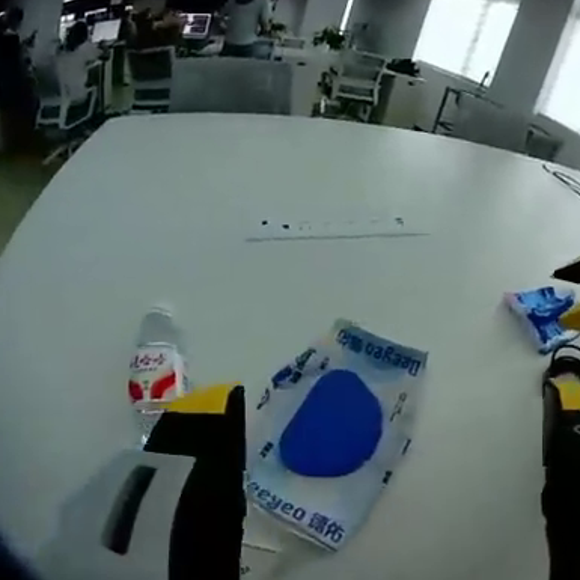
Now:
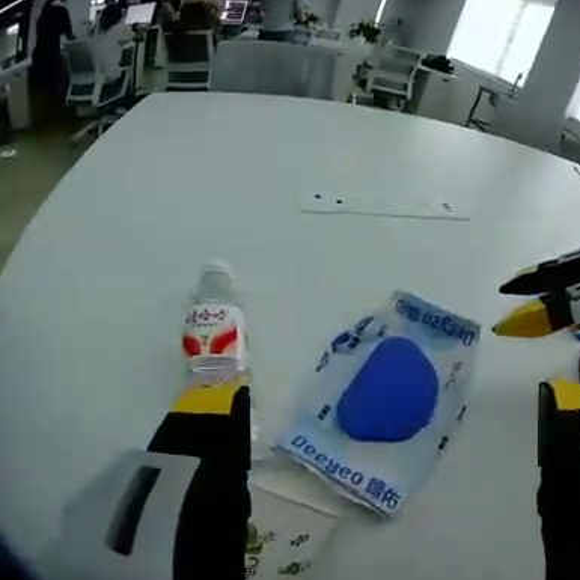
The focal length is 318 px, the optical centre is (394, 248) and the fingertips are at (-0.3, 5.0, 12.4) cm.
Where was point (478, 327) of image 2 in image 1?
[424, 356]
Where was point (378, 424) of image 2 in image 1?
[321, 459]
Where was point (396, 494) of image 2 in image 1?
[341, 528]
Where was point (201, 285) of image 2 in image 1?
[143, 329]
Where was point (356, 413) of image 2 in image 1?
[299, 449]
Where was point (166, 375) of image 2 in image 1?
[116, 416]
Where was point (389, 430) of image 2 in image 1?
[332, 465]
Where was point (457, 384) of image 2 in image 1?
[403, 416]
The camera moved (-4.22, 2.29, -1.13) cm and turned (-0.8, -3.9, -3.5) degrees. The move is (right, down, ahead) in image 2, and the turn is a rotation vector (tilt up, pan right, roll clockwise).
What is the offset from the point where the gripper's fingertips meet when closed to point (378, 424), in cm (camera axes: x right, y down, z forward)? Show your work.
Match in image 1: (321, 459)
Lens distortion: too large to triangulate
Depth by eye ≈ 22.5 cm
Right of the camera ≈ -1.3 cm
Down from the camera ≈ 14.0 cm
From the fingertips = (right, down, depth) - fingertips = (-1.3, 14.0, 22.5) - (-0.3, 5.0, 12.4) = (-1.0, 9.0, 10.1) cm
Between the fingers? no
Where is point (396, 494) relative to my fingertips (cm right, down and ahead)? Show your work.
Match in image 1: (341, 528)
Lens distortion: too large to triangulate
Depth by eye ≈ 17.9 cm
Right of the camera ≈ 0.2 cm
Down from the camera ≈ 17.9 cm
From the fingertips = (right, down, depth) - fingertips = (0.2, 17.9, 17.9) - (-0.3, 5.0, 12.4) = (0.5, 12.9, 5.5) cm
Between the fingers? no
